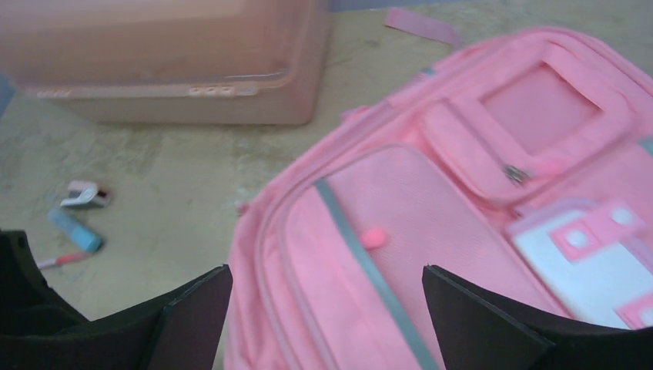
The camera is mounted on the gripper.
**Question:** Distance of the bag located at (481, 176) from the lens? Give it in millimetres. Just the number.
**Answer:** 267

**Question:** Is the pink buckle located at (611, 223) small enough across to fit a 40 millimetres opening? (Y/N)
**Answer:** Y.

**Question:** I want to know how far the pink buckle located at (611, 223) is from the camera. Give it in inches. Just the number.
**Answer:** 9.1

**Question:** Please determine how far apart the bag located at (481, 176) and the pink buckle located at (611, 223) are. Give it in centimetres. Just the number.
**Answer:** 9.1

